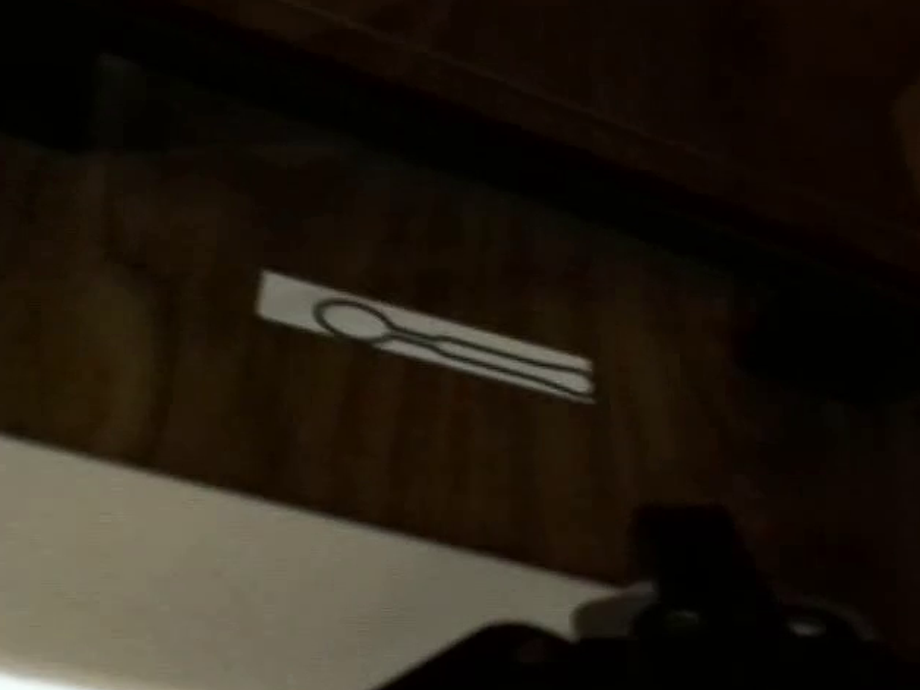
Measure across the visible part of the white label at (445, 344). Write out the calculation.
Physical span ≈ 7.1 cm
Edges: (256, 293), (593, 384)
Apparent span = √((593 - 256)² + (384 - 293)²) = 349 px
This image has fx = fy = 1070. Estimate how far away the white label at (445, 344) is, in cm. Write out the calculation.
Distance from the camera = focal length × physical span / apparent span = 1070 × 7.1 / 349 = 21.8 cm
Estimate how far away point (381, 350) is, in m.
0.209
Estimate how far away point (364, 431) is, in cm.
19.5
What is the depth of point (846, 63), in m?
0.372
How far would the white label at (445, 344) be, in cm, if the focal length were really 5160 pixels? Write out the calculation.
Distance from the camera = focal length × physical span / apparent span = 5160 × 7.1 / 349 = 105.0 cm
